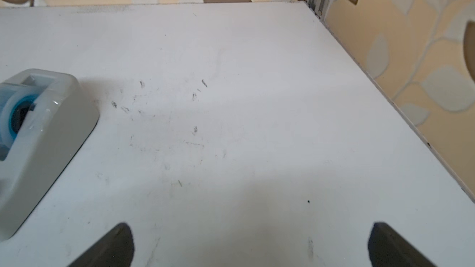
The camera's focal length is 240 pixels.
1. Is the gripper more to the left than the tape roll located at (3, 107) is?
no
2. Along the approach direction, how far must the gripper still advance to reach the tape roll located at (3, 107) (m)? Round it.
0.10
